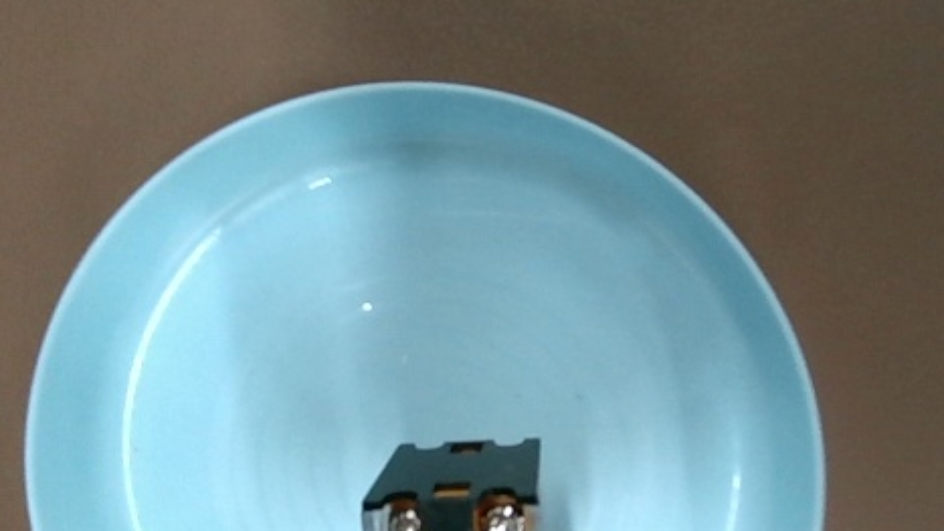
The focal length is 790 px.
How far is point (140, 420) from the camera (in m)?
0.20
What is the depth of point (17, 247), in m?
0.20
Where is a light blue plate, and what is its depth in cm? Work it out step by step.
Pixel: (374, 269)
Opposite edges: (35, 382), (809, 385)
Size in pixels = √((809 − 35)² + (385 − 382)²) = 774 px
Physical size ≈ 17.7 cm
Distance = focal length × physical size / size in pixels = 790 × 17.7 / 774 = 18.1 cm
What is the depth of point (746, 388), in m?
0.18
